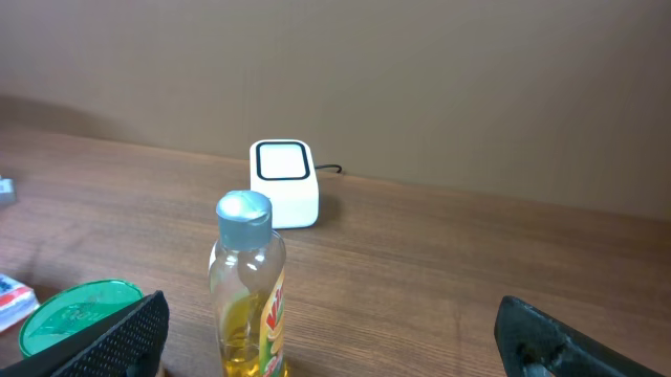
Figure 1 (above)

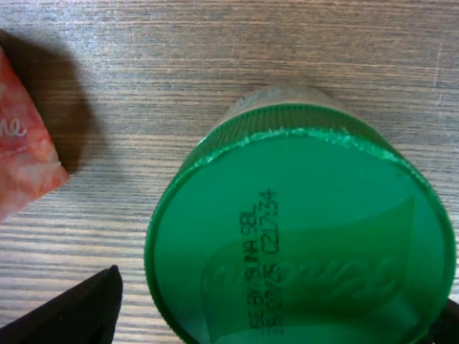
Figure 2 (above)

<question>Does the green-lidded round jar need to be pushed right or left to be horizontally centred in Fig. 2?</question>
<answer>left</answer>
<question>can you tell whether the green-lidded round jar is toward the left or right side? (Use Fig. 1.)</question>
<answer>left</answer>
